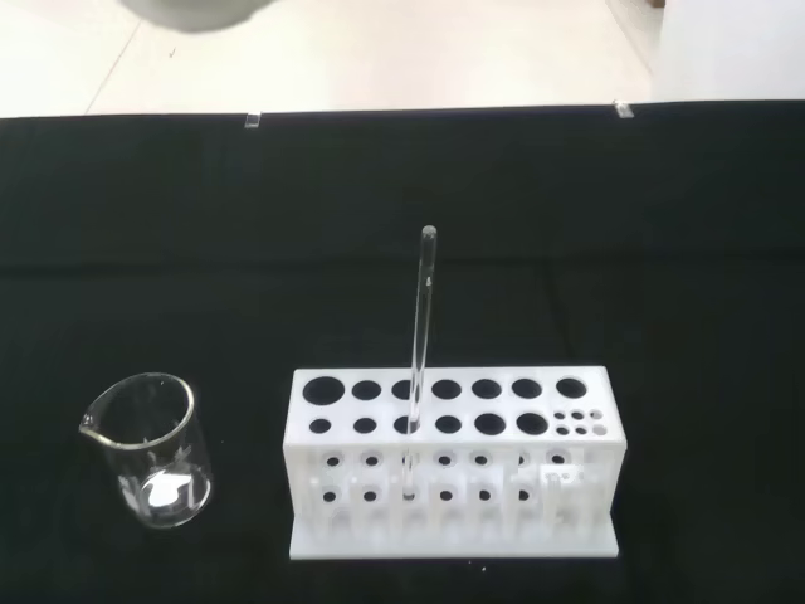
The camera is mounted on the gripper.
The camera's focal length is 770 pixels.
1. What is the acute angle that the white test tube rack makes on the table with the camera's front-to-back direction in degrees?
Approx. 88 degrees
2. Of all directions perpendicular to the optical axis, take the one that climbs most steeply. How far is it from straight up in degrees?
Approx. 41 degrees
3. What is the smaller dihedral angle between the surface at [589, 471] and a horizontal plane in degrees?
Approx. 87 degrees
